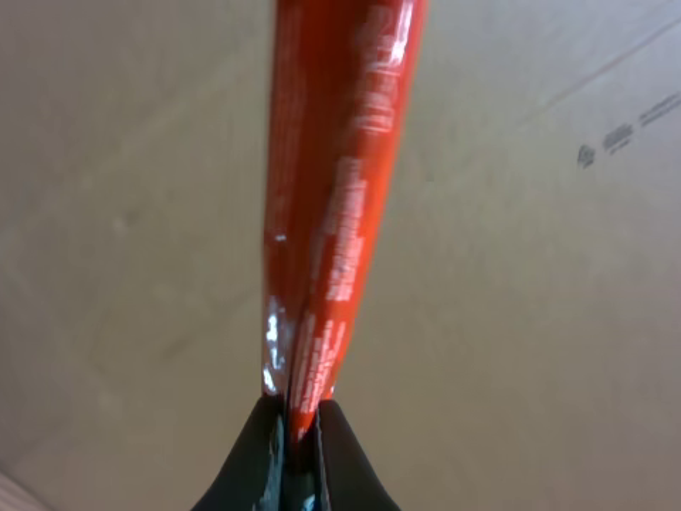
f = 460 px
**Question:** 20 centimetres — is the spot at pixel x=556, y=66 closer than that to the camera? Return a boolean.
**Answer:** false

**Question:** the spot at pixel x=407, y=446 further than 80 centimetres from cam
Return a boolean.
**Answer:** false

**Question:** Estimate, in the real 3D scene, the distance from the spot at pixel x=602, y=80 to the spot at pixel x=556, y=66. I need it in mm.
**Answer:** Close to 35 millimetres.

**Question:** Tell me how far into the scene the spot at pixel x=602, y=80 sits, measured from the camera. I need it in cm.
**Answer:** Roughly 32.3 centimetres from the viewpoint.

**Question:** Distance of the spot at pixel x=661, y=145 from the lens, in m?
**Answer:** Its depth is about 0.344 metres.

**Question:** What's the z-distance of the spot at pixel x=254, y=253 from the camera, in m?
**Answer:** Maybe 0.334 metres.

